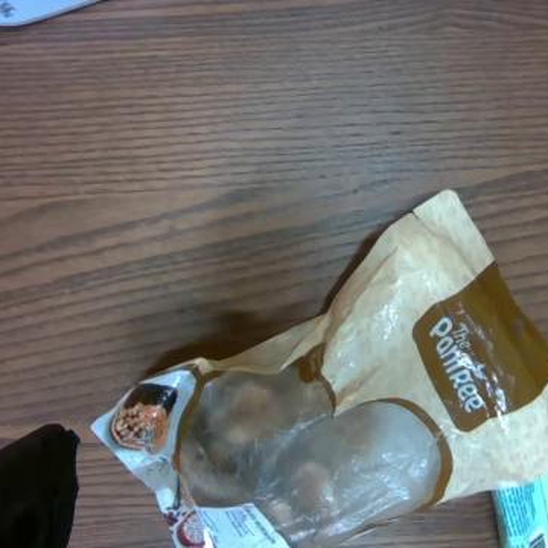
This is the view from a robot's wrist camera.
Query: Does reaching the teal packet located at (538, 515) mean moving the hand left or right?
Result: right
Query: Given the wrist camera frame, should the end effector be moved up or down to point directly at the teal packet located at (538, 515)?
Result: down
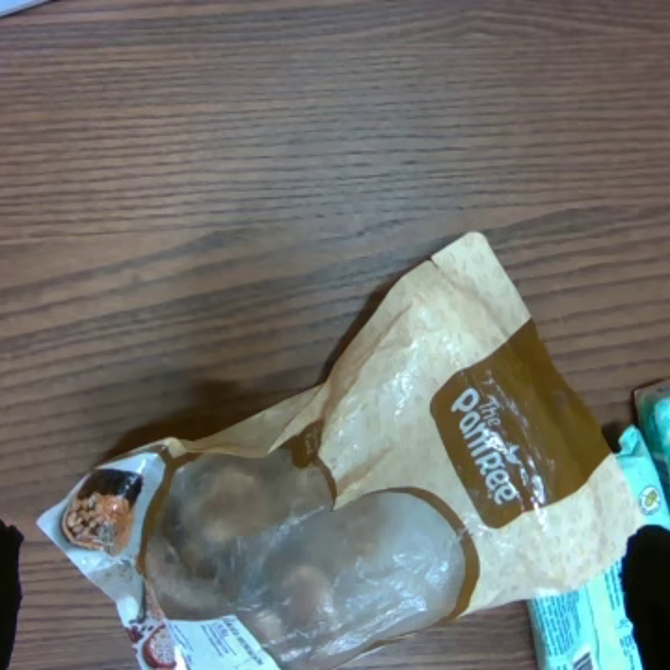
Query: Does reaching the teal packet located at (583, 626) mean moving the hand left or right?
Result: right
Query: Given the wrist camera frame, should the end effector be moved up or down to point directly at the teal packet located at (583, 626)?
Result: down
